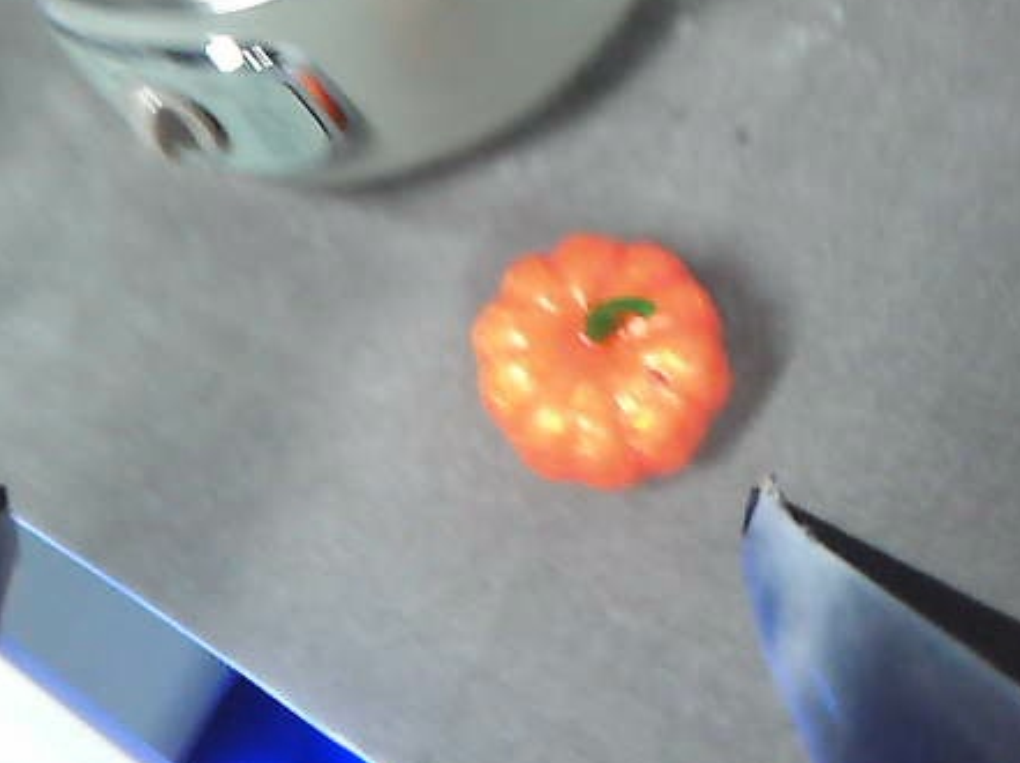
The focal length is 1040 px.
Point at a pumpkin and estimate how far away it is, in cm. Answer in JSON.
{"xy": [602, 364], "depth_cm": 31.6}
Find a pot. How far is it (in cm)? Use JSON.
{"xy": [392, 17], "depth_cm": 32.0}
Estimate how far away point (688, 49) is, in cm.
40.0
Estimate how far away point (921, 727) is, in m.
0.10
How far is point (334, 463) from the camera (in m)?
0.39
